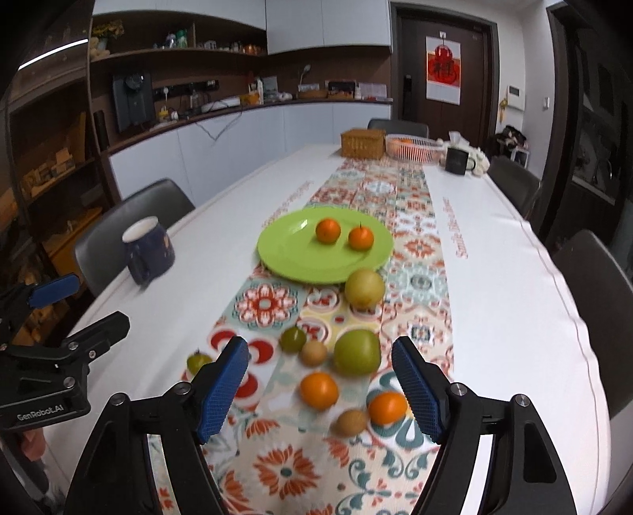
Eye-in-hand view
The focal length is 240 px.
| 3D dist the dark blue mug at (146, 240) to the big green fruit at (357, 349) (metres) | 0.358 |
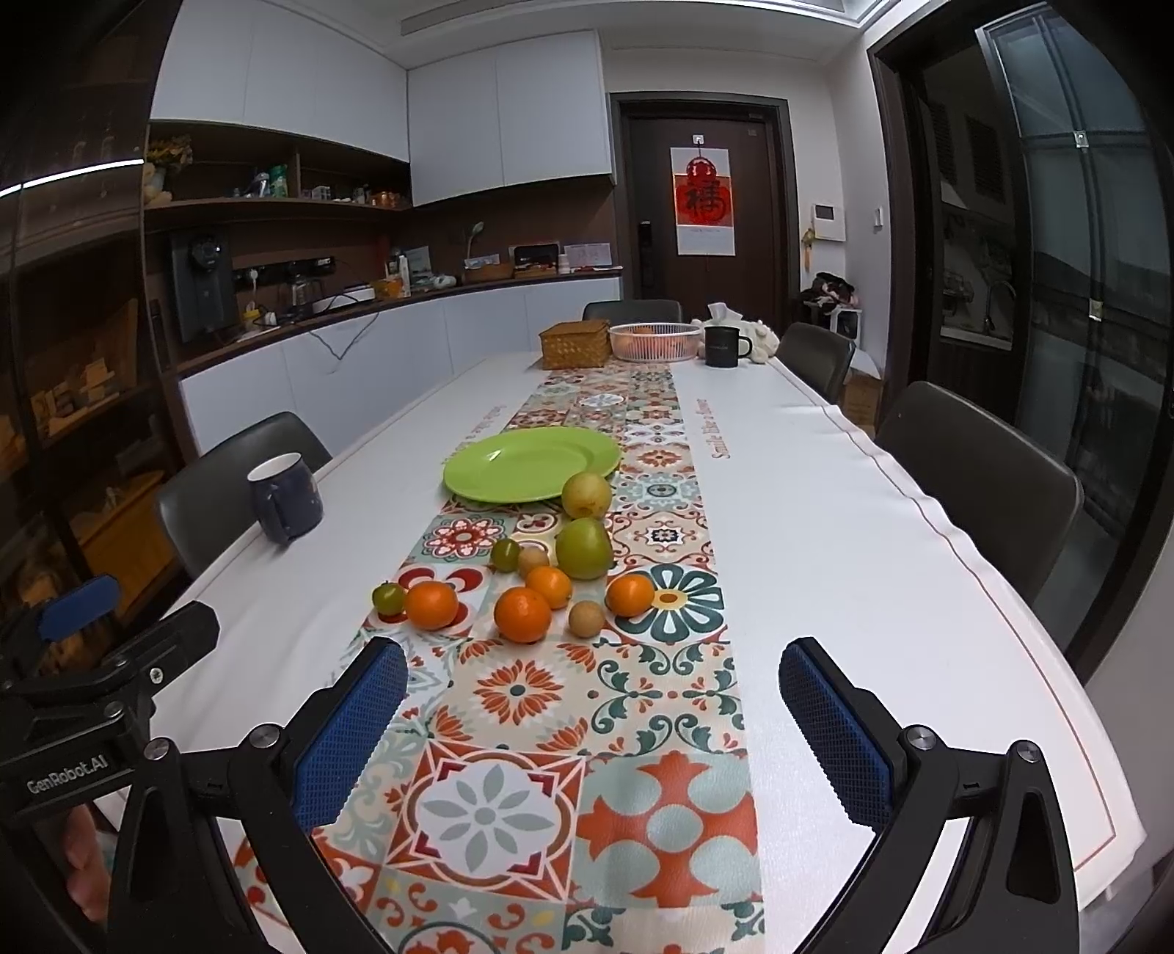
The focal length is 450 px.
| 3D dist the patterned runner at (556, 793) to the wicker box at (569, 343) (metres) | 1.035 |
